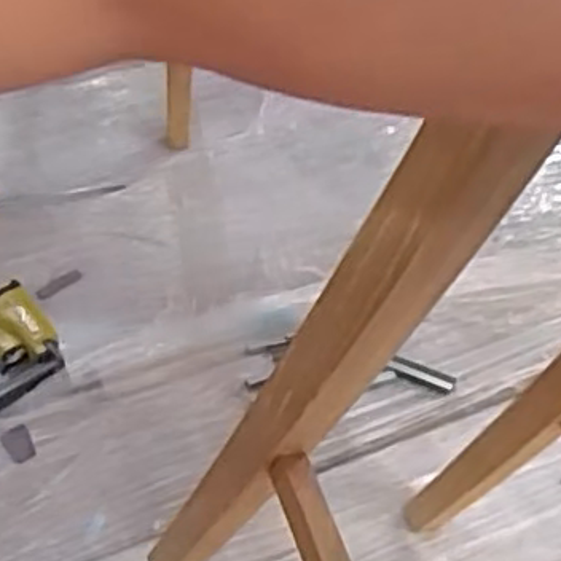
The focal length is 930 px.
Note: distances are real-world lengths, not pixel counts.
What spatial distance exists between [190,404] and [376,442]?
207 mm

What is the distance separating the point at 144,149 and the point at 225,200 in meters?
0.151

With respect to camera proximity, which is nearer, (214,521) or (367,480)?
(214,521)

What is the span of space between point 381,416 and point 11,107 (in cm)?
72.2

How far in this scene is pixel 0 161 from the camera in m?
1.236

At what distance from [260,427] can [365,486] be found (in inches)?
15.04

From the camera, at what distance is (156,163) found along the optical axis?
50.48 inches

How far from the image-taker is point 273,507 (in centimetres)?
92.9

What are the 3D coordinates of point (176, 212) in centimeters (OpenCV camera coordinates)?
(-13.7, -8.8, 122.4)

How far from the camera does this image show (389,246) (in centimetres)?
50.9

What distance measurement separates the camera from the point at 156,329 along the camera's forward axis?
1.061 metres

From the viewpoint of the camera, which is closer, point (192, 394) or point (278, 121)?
point (192, 394)

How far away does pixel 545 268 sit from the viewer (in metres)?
1.182

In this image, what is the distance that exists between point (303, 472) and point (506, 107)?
423mm

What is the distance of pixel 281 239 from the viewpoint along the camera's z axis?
1.185m

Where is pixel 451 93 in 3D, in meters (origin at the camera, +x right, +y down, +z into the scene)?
(0.041, -0.045, 0.234)

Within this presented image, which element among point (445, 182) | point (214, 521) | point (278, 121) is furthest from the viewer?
point (278, 121)

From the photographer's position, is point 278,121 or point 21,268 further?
point 278,121

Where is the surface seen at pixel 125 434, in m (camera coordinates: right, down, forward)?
(-0.166, 0.164, 0.978)

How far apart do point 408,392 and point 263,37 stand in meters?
0.846

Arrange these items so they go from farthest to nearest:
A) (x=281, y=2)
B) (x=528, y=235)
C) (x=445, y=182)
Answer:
(x=528, y=235) > (x=445, y=182) > (x=281, y=2)

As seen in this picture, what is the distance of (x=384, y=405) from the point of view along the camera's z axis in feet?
3.394

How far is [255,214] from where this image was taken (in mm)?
1225
